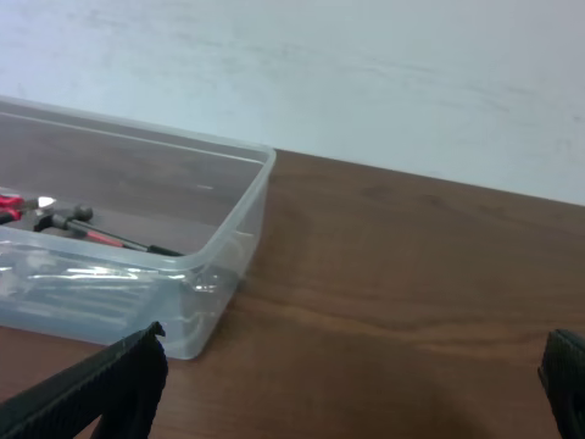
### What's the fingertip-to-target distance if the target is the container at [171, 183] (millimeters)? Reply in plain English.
Right now, the container at [171, 183] is 367 millimeters from the gripper tips.

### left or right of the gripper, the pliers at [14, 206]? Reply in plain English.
Measured against the claw, the pliers at [14, 206] lies left.

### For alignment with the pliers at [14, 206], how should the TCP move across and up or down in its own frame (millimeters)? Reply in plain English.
In the tool frame, pointing the fingers straight at the pliers at [14, 206] calls for a shift of 308 millimeters left and 67 millimeters down.

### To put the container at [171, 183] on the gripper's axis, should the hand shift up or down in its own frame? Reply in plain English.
For pointing at the container at [171, 183], the required vertical shift in gripper coordinates is down.

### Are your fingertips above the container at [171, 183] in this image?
No.

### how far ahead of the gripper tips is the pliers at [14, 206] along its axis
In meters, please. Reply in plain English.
The forward distance from the fingertips along the approach axis to the pliers at [14, 206] is 0.254 meters.

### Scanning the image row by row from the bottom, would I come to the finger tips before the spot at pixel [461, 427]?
No.

